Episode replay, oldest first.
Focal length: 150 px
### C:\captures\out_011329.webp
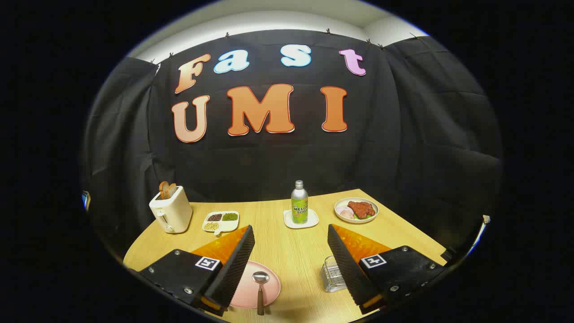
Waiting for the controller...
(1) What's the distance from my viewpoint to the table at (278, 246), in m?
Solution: 0.394m
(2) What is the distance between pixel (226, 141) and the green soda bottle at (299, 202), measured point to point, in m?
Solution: 0.518m
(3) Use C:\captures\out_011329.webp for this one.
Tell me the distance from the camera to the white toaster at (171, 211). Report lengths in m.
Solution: 0.374m
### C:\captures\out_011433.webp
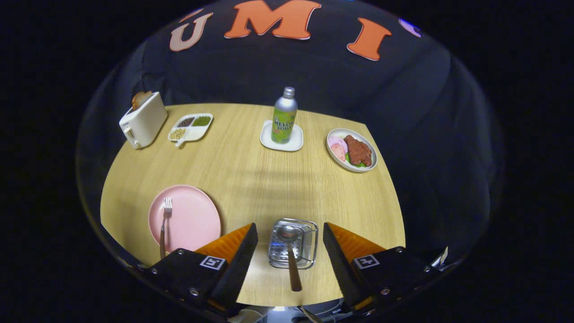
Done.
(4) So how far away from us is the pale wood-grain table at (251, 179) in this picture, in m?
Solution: 0.357m
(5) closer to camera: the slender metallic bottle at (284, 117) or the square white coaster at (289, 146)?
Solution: the slender metallic bottle
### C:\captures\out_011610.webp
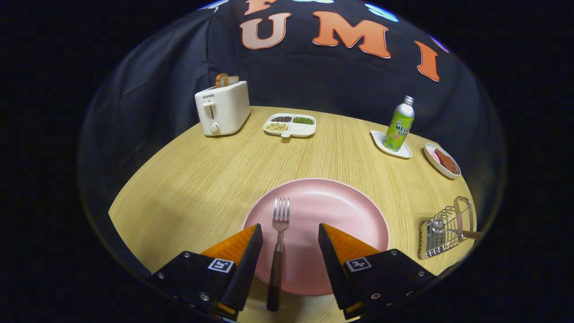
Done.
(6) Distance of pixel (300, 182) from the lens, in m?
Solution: 0.234m
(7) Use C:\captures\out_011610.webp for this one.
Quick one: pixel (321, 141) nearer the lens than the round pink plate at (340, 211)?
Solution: no
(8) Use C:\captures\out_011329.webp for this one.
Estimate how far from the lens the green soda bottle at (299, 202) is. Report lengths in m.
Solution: 0.486m
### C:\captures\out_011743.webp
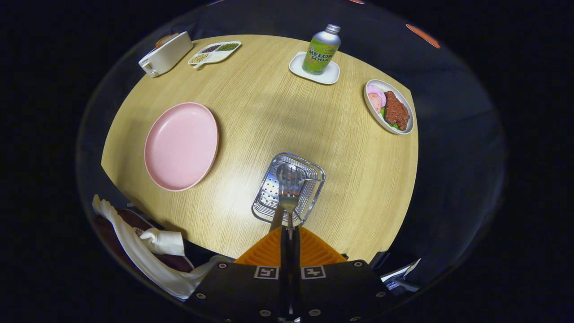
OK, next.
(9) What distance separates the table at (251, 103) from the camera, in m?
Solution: 0.284m
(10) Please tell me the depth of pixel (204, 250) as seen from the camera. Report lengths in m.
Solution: 0.257m
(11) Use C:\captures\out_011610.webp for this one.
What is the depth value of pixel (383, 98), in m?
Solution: 0.483m
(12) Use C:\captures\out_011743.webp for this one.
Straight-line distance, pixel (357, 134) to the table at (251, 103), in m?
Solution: 0.251m
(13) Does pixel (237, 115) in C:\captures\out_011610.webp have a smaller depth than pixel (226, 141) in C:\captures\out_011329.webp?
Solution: yes
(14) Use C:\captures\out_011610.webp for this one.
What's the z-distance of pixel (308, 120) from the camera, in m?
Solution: 0.468m
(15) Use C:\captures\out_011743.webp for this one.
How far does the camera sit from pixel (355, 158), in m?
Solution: 0.303m
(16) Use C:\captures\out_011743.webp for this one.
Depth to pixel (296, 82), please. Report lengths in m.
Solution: 0.300m
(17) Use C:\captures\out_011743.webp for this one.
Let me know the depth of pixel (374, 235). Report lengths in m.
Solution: 0.295m
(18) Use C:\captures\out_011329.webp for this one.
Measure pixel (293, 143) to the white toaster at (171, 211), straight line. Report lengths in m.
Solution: 0.652m
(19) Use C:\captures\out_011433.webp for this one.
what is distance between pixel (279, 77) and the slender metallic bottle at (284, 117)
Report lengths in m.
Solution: 0.316m
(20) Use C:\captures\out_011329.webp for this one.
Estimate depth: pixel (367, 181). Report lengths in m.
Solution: 0.815m
